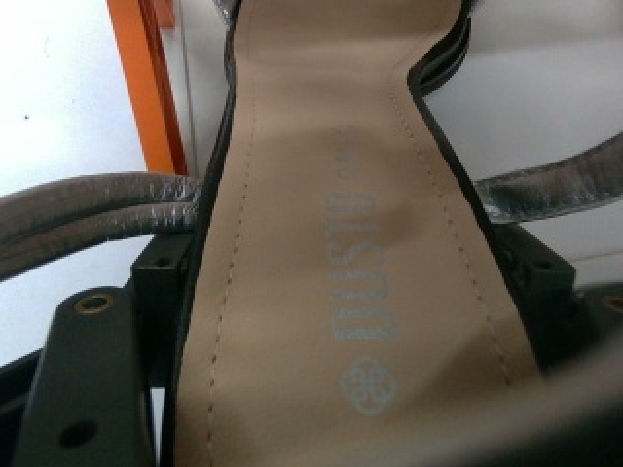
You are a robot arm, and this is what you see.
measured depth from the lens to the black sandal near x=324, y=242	0.076 m
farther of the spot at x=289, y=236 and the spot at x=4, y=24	The spot at x=4, y=24
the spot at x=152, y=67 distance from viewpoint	0.098 m
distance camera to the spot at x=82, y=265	0.130 m
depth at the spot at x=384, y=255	0.074 m
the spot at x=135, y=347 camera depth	0.061 m
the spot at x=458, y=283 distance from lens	0.070 m
